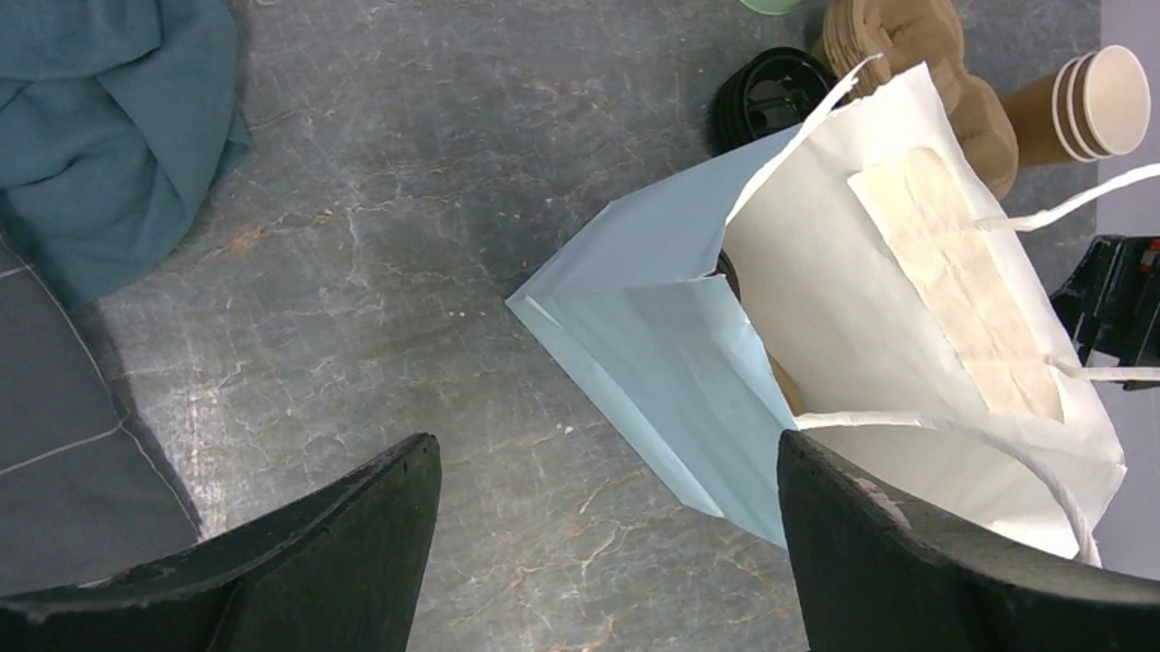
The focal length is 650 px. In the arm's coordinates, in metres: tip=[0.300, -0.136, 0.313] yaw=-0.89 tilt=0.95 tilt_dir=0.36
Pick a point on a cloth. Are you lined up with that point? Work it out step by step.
Cloth: at (104, 127)
Going straight down, the gripper lands at: (422, 394)
Gap right in the image ≈ -0.159 m
Gap up in the image ≈ 0.139 m
Image right, in the arm's axes = (cos(yaw), sin(yaw)) = (cos(-0.89), sin(-0.89)) = (0.629, -0.777)
Image up, in the arm's axes = (-sin(yaw), cos(yaw)) = (0.777, 0.629)
Move = gap right × image right + gap up × image up = -0.159 × (0.629, -0.777) + 0.139 × (0.777, 0.629) = (0.008, 0.211) m
Target = tip + move = (0.300, -0.136) + (0.008, 0.211) = (0.308, 0.075) m
Length of the move = √(0.008² + 0.211²) = 0.211 m
Lined up (within 0.02 m)? 0.211 ≥ 0.02, so no
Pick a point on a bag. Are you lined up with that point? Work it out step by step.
Bag: at (894, 307)
Going straight down, the gripper lands at: (422, 394)
Gap right in the image ≈ 0.199 m
Gap up in the image ≈ 0.045 m
Image right, in the arm's axes = (cos(yaw), sin(yaw)) = (cos(-0.89), sin(-0.89)) = (0.629, -0.777)
Image up, in the arm's axes = (-sin(yaw), cos(yaw)) = (0.777, 0.629)
Move = gap right × image right + gap up × image up = 0.199 × (0.629, -0.777) + 0.045 × (0.777, 0.629) = (0.160, -0.126) m
Target = tip + move = (0.300, -0.136) + (0.160, -0.126) = (0.460, -0.262) m
Length of the move = √(0.160² + (-0.126)²) = 0.204 m
Lined up (within 0.02 m)? 0.204 ≥ 0.02, so no
